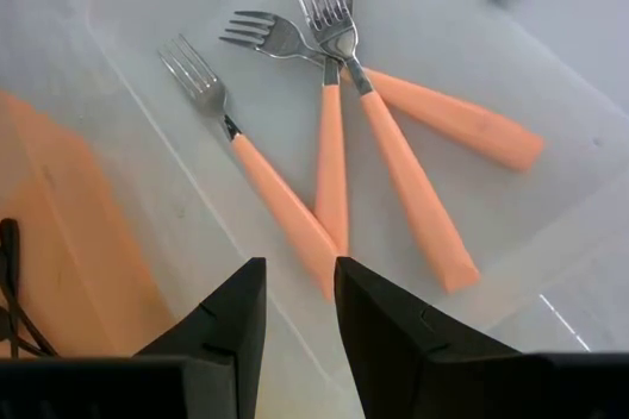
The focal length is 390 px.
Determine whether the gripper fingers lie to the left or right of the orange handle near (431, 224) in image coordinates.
left
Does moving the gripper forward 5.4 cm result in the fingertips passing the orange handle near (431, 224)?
No.
